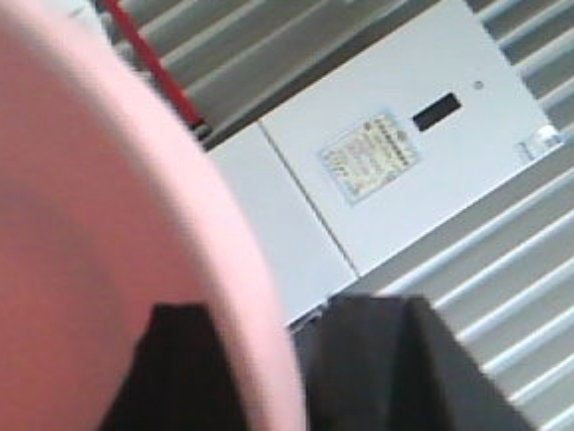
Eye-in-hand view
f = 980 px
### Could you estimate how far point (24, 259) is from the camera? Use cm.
14.4 centimetres.

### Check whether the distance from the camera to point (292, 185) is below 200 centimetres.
No.

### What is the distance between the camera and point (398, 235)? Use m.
3.004 metres.

